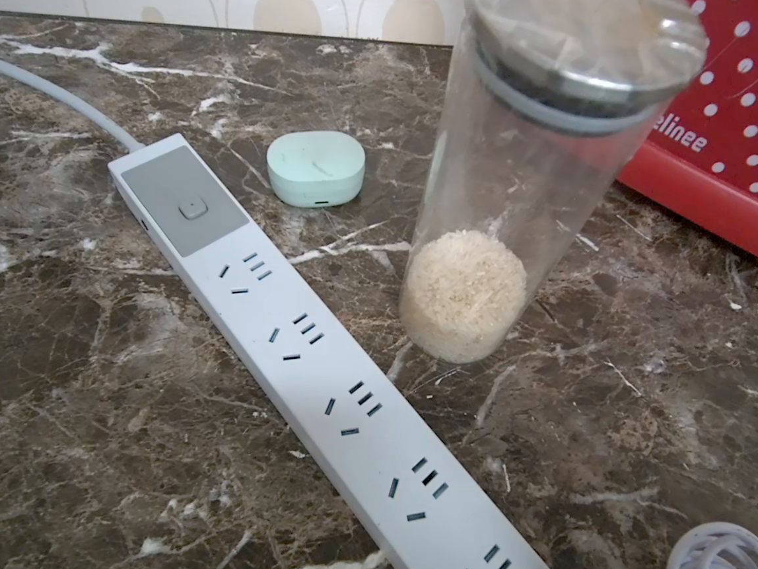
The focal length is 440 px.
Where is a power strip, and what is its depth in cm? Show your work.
Position in the image: (457, 551)
Opposite edges: (316, 461), (402, 397)
Size in pixels = sqrt((402 - 316)**2 + (461 - 397)**2) = 107 px
Physical size ~ 4.5 cm
Depth = focal length * physical size / size in pixels = 440 * 4.5 / 107 = 18.5 cm
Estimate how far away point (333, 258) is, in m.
0.266
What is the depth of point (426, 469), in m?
0.186
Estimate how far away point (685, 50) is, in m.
0.119
